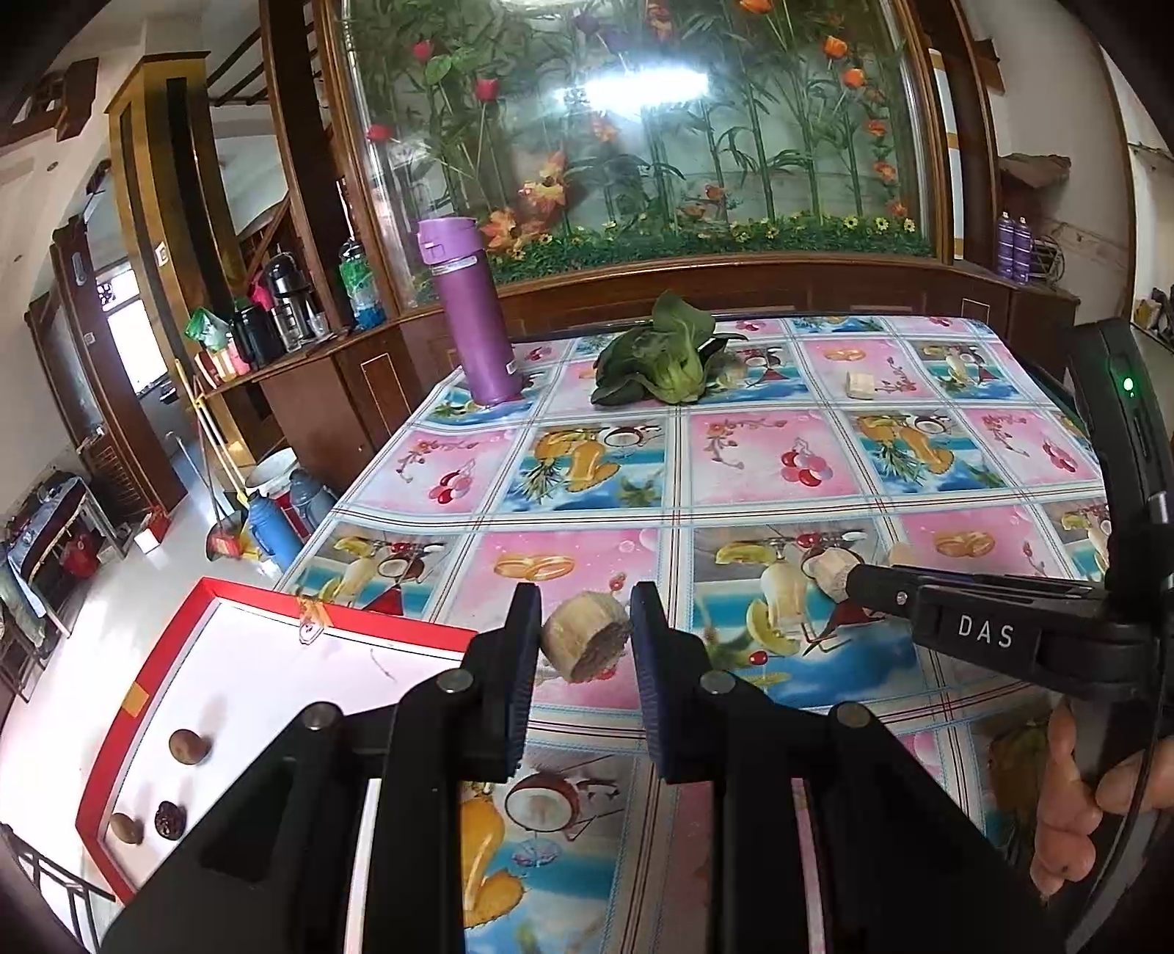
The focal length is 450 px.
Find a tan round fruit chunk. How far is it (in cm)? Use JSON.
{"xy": [588, 632], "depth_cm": 10.3}
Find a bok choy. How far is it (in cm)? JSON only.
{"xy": [661, 353], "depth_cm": 38.3}
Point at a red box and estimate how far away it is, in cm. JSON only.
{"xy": [243, 599], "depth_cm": 26.2}
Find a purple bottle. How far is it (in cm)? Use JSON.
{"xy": [474, 312], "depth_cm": 45.2}
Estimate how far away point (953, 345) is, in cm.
40.5
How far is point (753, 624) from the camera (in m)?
0.219
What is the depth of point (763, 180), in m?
1.018
